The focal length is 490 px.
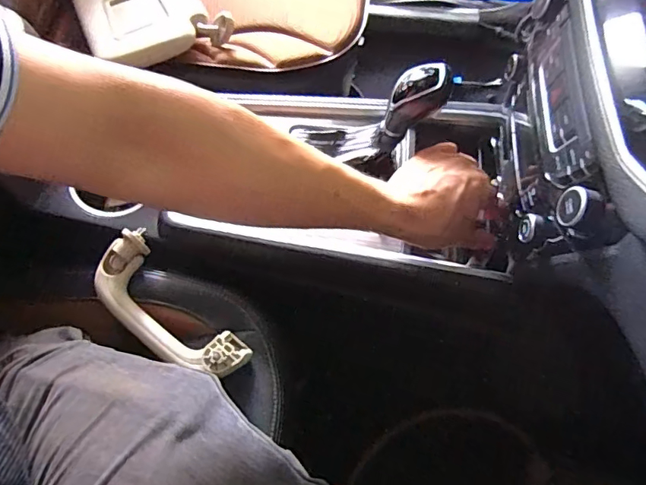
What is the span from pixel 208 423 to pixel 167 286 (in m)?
0.182

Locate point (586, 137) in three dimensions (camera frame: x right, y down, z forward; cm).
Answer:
(20.2, -8.0, 37.5)

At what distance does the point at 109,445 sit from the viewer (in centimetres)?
37.2

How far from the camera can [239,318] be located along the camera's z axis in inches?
20.85

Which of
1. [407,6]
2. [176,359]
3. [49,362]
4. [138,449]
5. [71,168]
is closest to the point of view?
[71,168]

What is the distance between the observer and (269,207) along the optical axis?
0.405 metres

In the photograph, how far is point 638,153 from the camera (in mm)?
313

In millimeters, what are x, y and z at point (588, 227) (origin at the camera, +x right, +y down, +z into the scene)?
(205, -11, 377)

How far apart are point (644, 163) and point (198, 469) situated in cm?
36.8

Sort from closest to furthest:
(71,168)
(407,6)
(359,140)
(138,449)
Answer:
(71,168) < (138,449) < (359,140) < (407,6)

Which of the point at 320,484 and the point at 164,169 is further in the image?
the point at 320,484

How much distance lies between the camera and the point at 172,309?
52.4cm

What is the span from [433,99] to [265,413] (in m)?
0.354

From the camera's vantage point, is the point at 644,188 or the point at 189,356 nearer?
the point at 644,188

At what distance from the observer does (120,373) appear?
1.419 ft

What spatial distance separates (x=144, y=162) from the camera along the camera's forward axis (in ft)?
1.061

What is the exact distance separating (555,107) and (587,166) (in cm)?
8.6

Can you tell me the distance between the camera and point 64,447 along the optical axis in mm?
376

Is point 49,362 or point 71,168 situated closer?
point 71,168

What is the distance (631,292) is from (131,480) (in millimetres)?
378

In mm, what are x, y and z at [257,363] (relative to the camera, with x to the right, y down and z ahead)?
(-68, 126, 508)

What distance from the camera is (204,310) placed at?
20.85 inches

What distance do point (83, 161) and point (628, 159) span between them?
349mm
